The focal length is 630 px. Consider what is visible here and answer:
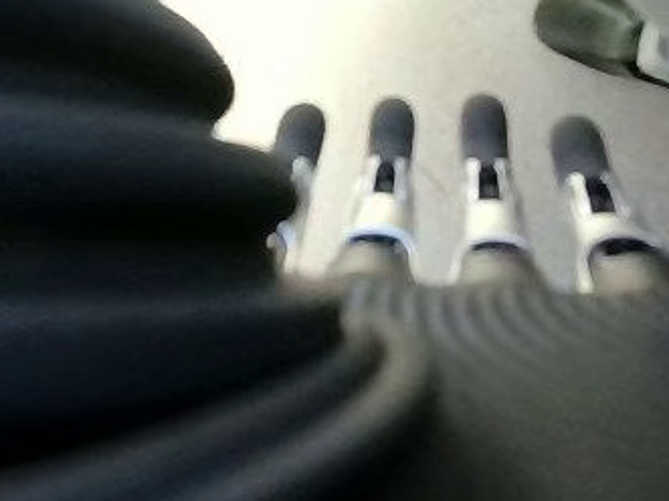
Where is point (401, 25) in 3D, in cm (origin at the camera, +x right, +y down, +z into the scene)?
(6.1, -21.1, 56.5)

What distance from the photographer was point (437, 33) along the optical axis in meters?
0.556

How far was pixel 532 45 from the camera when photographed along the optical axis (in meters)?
0.531

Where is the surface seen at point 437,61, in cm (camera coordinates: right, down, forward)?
(9.4, -17.4, 56.0)

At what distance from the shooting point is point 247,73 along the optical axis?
61.7 centimetres

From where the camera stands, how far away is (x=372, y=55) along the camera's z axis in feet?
1.896

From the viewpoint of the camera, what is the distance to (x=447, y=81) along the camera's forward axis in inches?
22.08

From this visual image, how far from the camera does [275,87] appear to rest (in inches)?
24.07

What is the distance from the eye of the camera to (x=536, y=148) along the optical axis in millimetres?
546

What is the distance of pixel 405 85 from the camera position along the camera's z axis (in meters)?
0.574

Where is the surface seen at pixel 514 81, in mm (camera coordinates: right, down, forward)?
(161, -150, 542)

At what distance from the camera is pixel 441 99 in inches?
22.27
